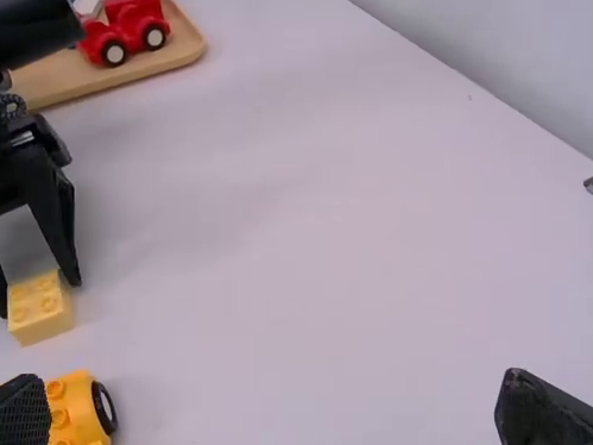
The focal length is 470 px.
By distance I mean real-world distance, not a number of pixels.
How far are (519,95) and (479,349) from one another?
10.71 inches

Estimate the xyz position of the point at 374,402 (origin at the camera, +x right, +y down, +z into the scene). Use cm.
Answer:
(4.1, 9.4, 24.5)

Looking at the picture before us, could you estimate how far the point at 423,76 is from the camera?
0.455m

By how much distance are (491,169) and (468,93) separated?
105 mm

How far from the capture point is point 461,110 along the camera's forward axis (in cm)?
41.7

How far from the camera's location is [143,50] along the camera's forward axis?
50.0 cm

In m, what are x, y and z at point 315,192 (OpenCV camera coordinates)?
(0.014, -0.023, 0.352)

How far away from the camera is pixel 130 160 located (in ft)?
1.262

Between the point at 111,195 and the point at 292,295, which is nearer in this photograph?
the point at 292,295

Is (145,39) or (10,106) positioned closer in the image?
(10,106)

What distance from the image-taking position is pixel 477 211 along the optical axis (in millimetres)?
335

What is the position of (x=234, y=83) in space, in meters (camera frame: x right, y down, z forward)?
(-0.061, -0.136, 0.457)

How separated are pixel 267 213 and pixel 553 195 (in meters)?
0.205

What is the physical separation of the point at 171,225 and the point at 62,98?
0.716 feet

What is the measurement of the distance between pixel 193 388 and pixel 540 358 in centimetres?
19.0

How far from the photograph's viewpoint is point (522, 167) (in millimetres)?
365

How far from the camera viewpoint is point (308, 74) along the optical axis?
464 millimetres

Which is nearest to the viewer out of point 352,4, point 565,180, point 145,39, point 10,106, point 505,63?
point 10,106

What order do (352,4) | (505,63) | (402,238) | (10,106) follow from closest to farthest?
(10,106)
(402,238)
(505,63)
(352,4)

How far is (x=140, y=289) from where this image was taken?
296 millimetres

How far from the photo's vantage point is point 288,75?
0.464 metres

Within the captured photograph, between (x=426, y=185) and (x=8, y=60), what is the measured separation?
28.8 centimetres

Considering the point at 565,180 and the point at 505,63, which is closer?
the point at 565,180
